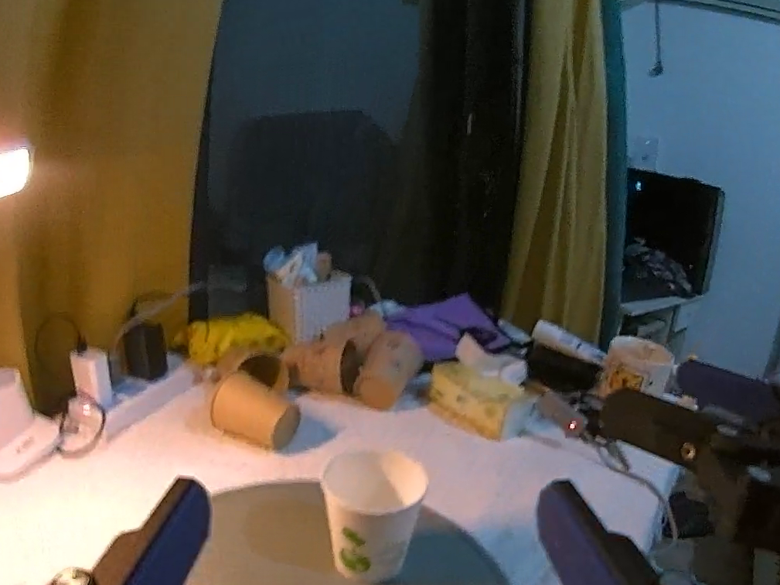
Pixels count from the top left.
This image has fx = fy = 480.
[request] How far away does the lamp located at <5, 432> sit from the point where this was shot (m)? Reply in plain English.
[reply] The lamp located at <5, 432> lies at roughly 0.392 m from the camera.
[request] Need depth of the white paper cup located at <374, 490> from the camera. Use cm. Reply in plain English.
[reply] The camera is separated from the white paper cup located at <374, 490> by 34.6 cm.
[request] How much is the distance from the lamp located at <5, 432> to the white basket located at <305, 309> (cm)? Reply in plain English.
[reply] The direct distance between the lamp located at <5, 432> and the white basket located at <305, 309> works out to 42.0 cm.
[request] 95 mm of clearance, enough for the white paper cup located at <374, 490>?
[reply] yes
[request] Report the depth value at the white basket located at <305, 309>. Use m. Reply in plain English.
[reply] The camera is separated from the white basket located at <305, 309> by 0.648 m.
